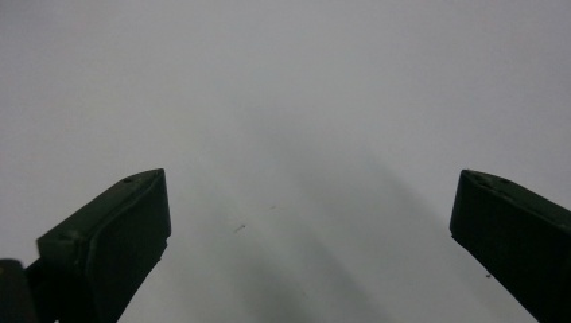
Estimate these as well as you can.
Give me the depth of pixel 470,182.
[A] 2.2 inches
[B] 1.6 inches
[C] 3.2 inches
Answer: C
How far away from the viewer does pixel 105,37 sit?
[A] 3.1 inches
[B] 4.9 inches
[C] 2.0 inches
[D] 7.8 inches
Answer: D
Measured from the camera, is pixel 330,245 farther than pixel 547,88?
[A] No
[B] Yes
Answer: A
What's the camera's distance to pixel 465,296?
[A] 5.3 inches
[B] 2.4 inches
Answer: A
